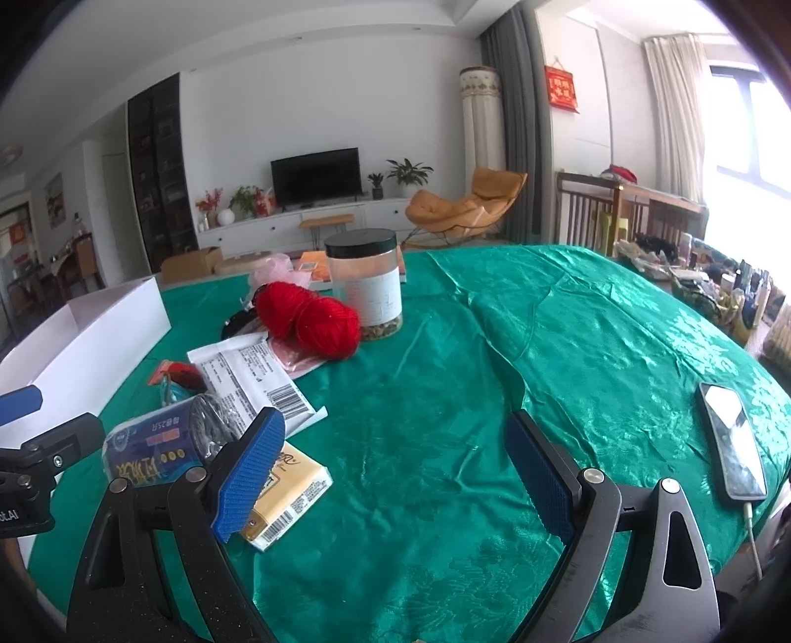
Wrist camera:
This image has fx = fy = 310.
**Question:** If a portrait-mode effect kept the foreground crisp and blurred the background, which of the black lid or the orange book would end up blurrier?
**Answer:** the orange book

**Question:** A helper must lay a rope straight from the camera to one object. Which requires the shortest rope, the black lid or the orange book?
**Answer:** the black lid

